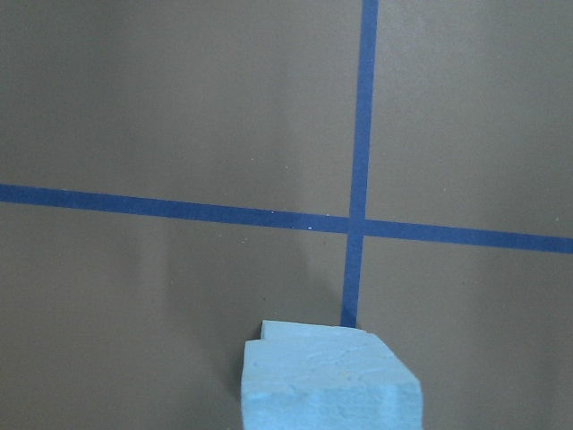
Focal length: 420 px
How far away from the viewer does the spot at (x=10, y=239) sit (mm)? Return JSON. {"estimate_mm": 235}
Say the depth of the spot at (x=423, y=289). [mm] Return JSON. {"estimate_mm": 258}
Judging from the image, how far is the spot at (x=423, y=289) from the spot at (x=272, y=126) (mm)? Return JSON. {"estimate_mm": 137}
